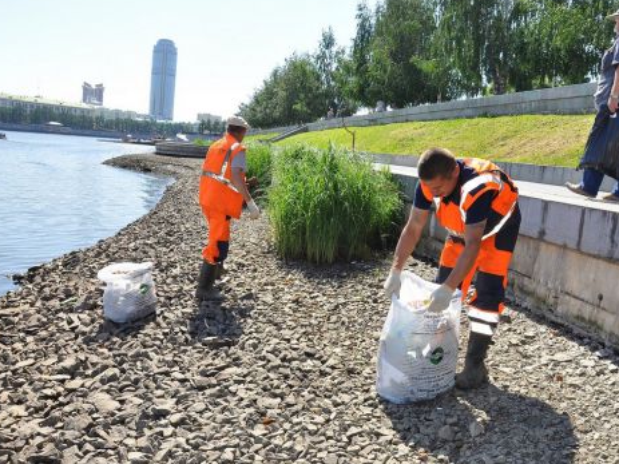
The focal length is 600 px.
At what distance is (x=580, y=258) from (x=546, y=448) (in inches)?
70.3

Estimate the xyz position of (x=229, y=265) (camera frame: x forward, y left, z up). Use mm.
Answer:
(6896, 912, -382)

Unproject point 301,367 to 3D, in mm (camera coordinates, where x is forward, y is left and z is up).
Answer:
(4084, 53, -920)

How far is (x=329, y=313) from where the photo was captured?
17.0 feet

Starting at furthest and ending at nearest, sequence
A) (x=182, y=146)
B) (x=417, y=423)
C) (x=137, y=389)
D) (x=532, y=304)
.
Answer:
(x=182, y=146) > (x=532, y=304) > (x=137, y=389) > (x=417, y=423)

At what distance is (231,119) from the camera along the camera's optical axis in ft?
18.5

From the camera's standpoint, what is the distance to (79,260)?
9.03 metres

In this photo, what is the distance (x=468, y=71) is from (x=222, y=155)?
2549 cm

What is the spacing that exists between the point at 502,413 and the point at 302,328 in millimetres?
1926

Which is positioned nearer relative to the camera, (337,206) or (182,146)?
(337,206)

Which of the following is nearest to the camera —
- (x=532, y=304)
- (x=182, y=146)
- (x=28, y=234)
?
(x=532, y=304)

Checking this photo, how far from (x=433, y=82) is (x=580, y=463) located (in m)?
33.2

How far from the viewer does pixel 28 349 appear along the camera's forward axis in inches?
191

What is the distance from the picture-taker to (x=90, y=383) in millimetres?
4015

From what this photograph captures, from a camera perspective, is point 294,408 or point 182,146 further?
point 182,146

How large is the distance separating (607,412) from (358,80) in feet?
130

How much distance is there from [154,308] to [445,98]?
111 ft

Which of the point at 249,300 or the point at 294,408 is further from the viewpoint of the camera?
the point at 249,300

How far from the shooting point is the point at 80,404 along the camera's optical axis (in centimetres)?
368

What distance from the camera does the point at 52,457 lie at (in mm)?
3113

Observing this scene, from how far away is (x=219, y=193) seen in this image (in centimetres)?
536

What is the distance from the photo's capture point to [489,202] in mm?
3155

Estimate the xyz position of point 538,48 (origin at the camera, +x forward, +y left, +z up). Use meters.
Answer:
(25.30, -9.87, 7.91)
